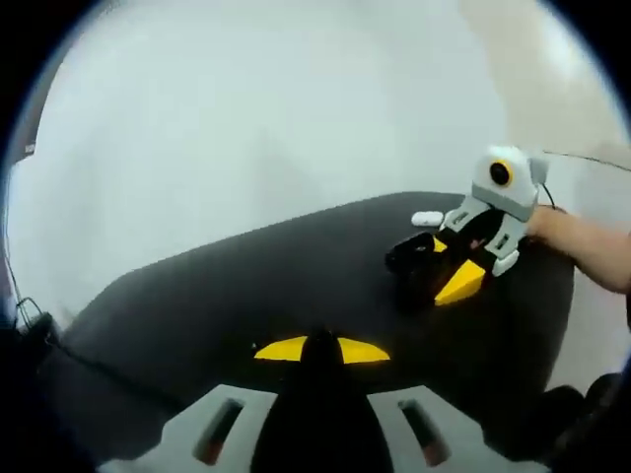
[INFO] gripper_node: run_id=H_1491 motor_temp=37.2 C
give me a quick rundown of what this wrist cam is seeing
A fisheye view over a dark surface with a pale, plain area behind it. A gripper with yellow-tipped fingers is at the bottom edge, and a second similar gripper is on the right with someone's arm behind it. A small white object lies on the dark surface near the second gripper.
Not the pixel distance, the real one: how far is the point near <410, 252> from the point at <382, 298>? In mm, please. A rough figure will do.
50
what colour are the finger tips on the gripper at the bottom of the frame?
Yellow
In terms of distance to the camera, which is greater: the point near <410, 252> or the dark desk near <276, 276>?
dark desk
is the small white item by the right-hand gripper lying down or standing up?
It's lying down on the dark surface.
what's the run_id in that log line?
H_1491
